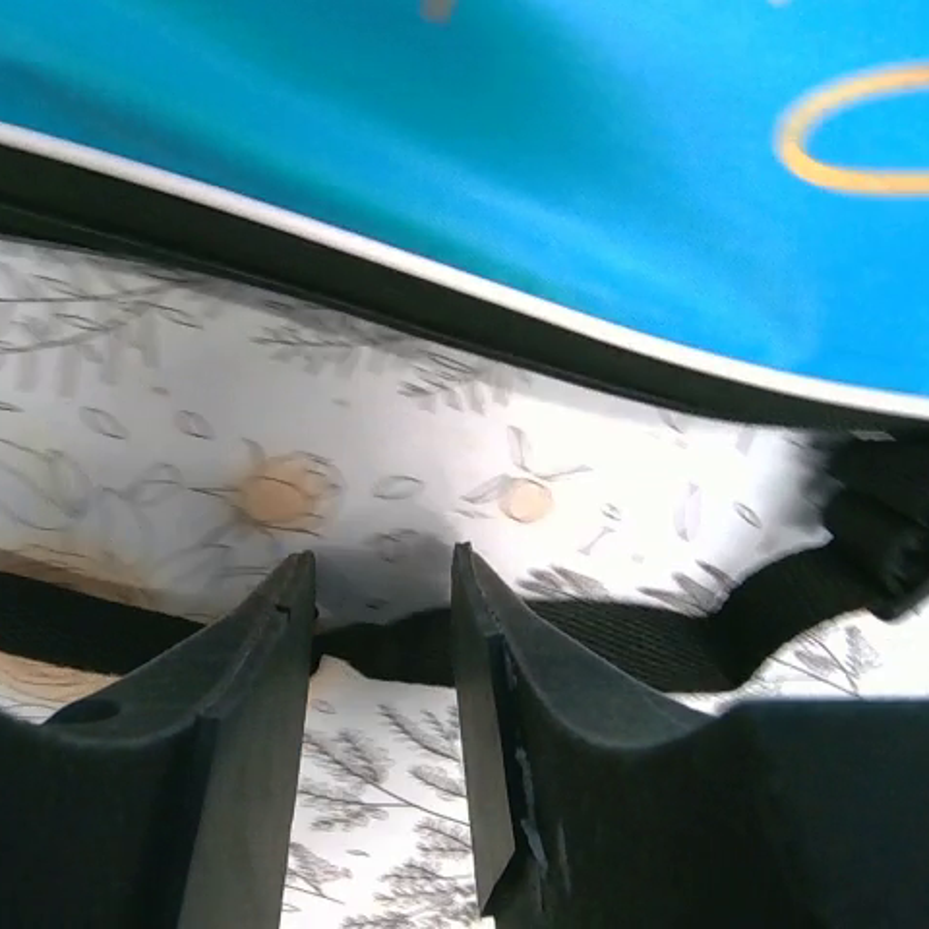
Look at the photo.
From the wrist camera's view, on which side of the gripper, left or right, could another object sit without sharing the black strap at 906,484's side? left
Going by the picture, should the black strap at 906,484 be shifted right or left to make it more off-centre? right
